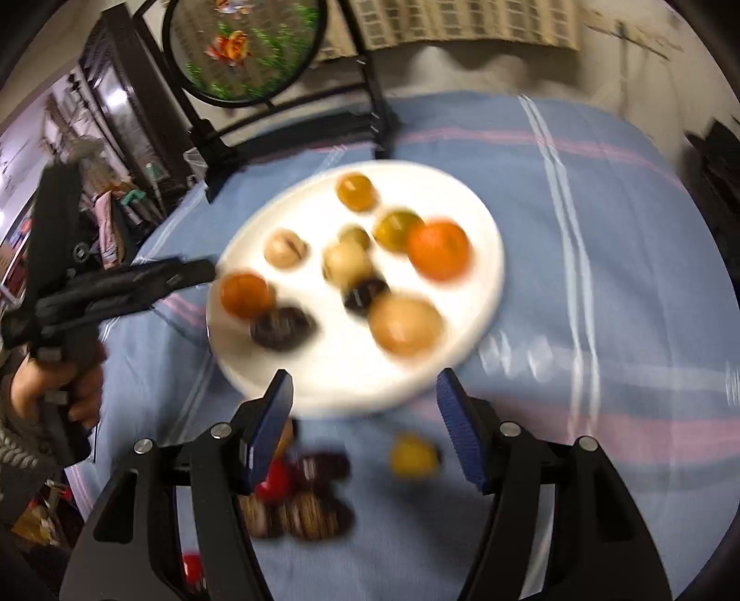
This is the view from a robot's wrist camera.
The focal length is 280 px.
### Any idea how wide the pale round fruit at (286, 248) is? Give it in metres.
0.038 m wide.

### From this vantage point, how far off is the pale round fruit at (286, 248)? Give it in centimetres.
I'd say 25.3 cm.

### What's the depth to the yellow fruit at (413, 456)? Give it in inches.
Around 5.5 in.

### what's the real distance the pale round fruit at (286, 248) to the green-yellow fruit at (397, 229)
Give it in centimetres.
Approximately 10.5 cm.

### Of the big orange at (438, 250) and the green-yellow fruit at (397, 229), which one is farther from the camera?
I'd go with the green-yellow fruit.

